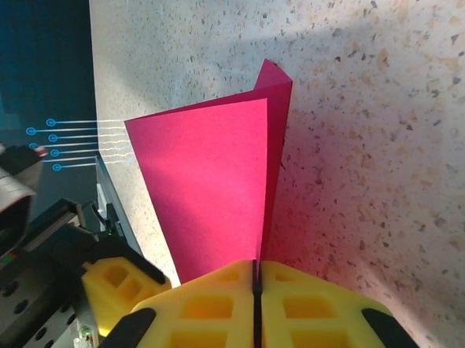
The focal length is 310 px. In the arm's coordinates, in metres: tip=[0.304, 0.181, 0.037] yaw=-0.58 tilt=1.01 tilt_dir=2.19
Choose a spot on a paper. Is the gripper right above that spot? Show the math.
Paper: at (208, 155)
Going straight down, the gripper lands at: (331, 250)
Error right in the picture ≈ -0.031 m
Error up in the picture ≈ 0.034 m
Picture right, in the arm's axes = (cos(yaw), sin(yaw)) = (cos(-0.58), sin(-0.58)) = (0.836, -0.548)
Picture up, in the arm's axes = (-sin(yaw), cos(yaw)) = (0.548, 0.836)
Move = error right · picture right + error up · picture up = -0.031 · (0.836, -0.548) + 0.034 · (0.548, 0.836) = (-0.007, 0.045) m
New position = tip + move = (0.304, 0.181) + (-0.007, 0.045) = (0.297, 0.226) m
Length of the move = √((-0.007)² + 0.045²) = 0.046 m
Lined up (within 0.02 m)? 0.046 ≥ 0.02, so no
